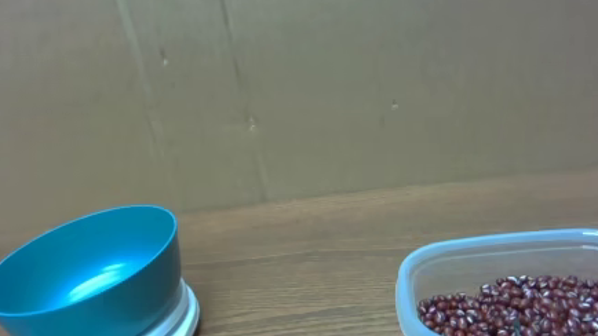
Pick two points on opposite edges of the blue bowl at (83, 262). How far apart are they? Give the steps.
Real span ≈ 13.8 cm
Edges: (4, 329), (176, 242)
Span in the image = √((176 − 4)² + (329 − 242)²) = 193 px
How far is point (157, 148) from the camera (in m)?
0.658
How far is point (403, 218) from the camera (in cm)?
52.8
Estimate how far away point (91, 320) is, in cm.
32.2
